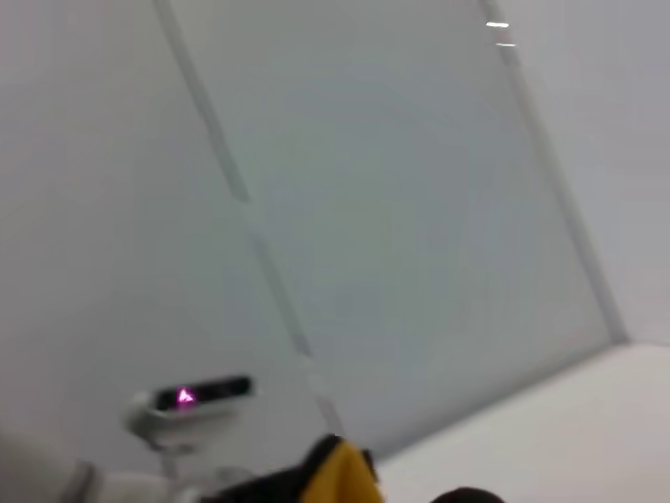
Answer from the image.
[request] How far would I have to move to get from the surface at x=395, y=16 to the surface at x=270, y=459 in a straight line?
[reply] ~0.592 metres
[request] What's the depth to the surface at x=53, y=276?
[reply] ~0.761 metres
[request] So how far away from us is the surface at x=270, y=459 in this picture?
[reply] ~0.788 metres
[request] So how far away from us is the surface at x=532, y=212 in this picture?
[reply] ~0.851 metres
